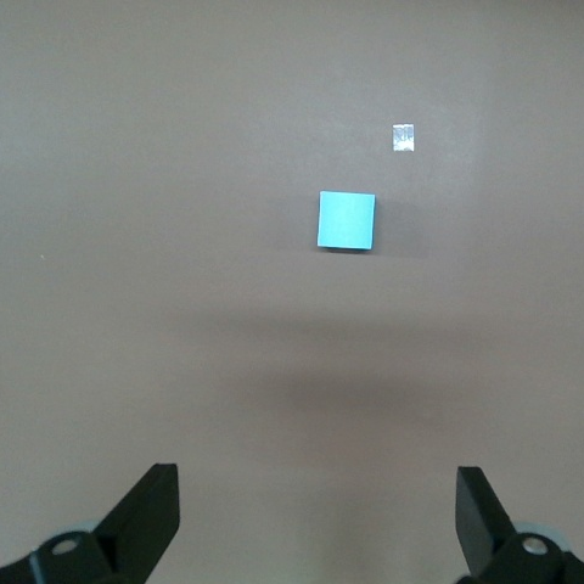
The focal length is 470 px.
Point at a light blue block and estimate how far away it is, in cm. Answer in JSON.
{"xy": [348, 219], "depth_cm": 53.2}
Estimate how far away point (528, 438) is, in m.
0.621
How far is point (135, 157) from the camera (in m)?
0.578
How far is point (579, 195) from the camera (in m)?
0.567
